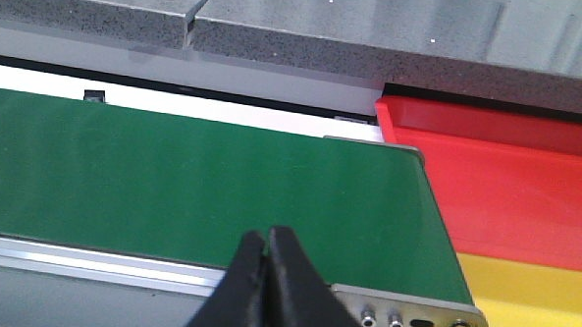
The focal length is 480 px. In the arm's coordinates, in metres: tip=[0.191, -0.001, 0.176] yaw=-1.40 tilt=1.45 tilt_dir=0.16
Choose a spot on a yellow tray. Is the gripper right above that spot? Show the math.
Yellow tray: pixel (530, 302)
Going straight down, the gripper lands: below the image
Offset right in the image ≈ 0.194 m
Offset up in the image ≈ 0.158 m
Image right, in the arm's axes = (cos(yaw), sin(yaw)) = (cos(-1.40), sin(-1.40)) = (0.170, -0.985)
Image up, in the arm's axes = (-sin(yaw), cos(yaw)) = (0.985, 0.170)
Move = offset right × image right + offset up × image up = 0.194 × (0.170, -0.985) + 0.158 × (0.985, 0.170) = (0.189, -0.164) m
New position = tip + move = (0.191, -0.001) + (0.189, -0.164) = (0.380, -0.165) m
Length of the move = √(0.189² + (-0.164)²) = 0.250 m
Lined up (within 0.02 m)? 0.250 ≥ 0.02, so no
